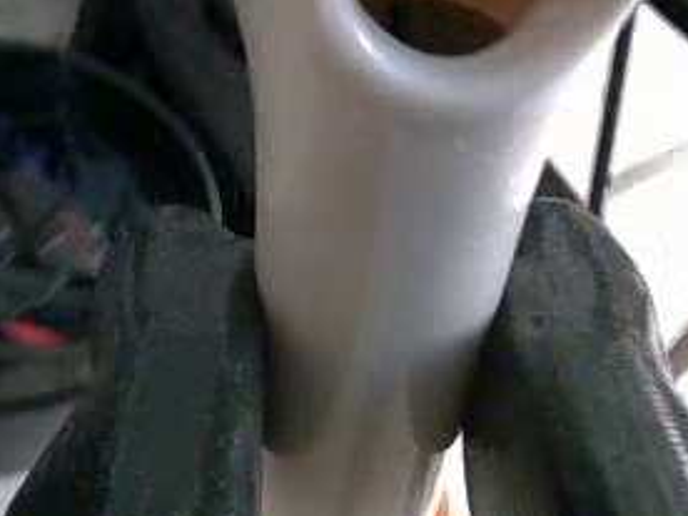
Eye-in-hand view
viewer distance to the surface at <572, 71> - 64 mm.
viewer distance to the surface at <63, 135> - 760 mm.
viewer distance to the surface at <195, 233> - 88 mm.
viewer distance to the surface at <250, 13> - 63 mm.
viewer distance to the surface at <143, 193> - 780 mm.
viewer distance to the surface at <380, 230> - 71 mm.
